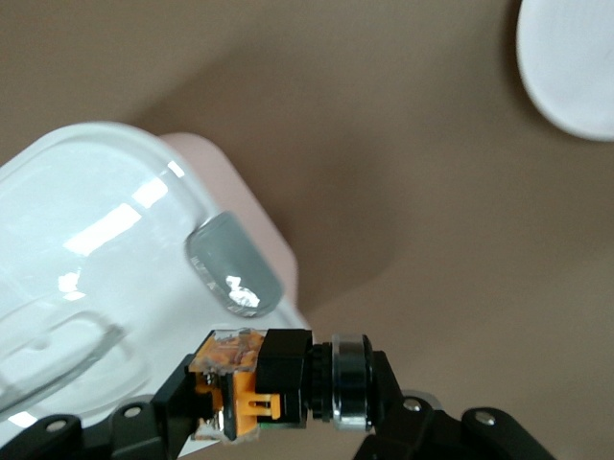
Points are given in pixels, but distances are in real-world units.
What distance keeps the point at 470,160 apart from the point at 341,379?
26.8 cm

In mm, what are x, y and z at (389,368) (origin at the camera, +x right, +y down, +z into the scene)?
(30, 51, 139)

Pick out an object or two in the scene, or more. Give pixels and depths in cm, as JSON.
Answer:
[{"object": "orange switch", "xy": [259, 384], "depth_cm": 12.4}]

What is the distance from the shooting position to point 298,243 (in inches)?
14.76

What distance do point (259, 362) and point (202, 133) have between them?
261 mm

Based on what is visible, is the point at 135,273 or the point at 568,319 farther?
the point at 568,319

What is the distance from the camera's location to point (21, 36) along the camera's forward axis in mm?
317

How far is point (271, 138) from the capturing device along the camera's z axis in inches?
13.20

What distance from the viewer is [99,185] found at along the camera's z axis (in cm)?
20.2

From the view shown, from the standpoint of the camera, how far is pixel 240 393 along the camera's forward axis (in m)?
0.125

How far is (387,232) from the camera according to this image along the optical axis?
0.363 meters

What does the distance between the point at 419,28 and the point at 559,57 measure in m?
0.111

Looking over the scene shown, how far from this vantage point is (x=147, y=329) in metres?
0.245

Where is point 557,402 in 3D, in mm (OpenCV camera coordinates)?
(292, 200, 431)

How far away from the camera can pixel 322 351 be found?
137mm

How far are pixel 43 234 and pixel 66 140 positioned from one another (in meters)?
0.067

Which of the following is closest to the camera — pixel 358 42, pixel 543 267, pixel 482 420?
pixel 482 420

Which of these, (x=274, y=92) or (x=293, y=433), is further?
(x=293, y=433)
